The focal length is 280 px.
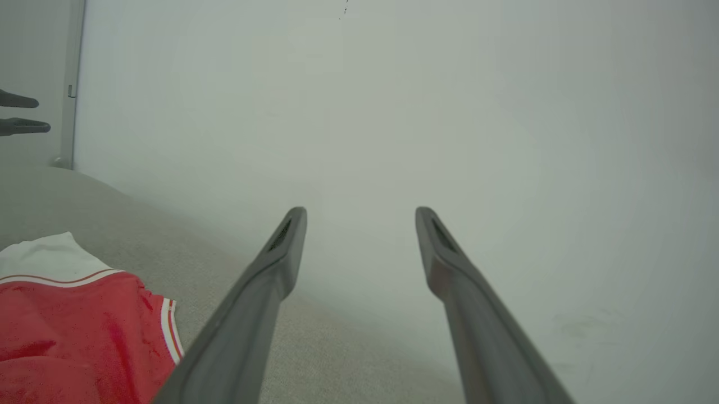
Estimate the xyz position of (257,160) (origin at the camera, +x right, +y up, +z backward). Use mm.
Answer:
(-232, 89, -638)

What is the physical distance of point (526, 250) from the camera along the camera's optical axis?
1.700ft

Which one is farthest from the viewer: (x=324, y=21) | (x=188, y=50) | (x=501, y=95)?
(x=188, y=50)

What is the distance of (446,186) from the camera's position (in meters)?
0.54

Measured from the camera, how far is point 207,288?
1.281 feet

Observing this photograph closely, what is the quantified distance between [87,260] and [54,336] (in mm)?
135

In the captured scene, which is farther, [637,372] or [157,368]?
[637,372]

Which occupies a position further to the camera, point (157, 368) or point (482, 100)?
point (482, 100)

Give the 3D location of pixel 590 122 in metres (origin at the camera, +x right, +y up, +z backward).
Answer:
(0.401, 0.131, -0.458)

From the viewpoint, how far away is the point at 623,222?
0.47 meters

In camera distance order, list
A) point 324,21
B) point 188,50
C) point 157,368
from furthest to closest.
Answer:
point 188,50 → point 324,21 → point 157,368

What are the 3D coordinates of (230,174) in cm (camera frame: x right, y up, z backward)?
(-30.9, 5.9, -66.5)

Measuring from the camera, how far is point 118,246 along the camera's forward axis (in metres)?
0.40

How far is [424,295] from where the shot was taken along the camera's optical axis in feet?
1.91

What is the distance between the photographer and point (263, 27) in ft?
1.91

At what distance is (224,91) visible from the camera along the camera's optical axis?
63.2cm

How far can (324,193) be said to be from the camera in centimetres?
60.5

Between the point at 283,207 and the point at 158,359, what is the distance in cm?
39.9

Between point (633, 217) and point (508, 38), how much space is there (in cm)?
38.6

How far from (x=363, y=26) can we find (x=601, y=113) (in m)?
0.45

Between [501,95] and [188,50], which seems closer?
[501,95]

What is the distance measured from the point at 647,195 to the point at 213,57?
0.92 meters

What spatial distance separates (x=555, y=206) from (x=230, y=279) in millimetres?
580
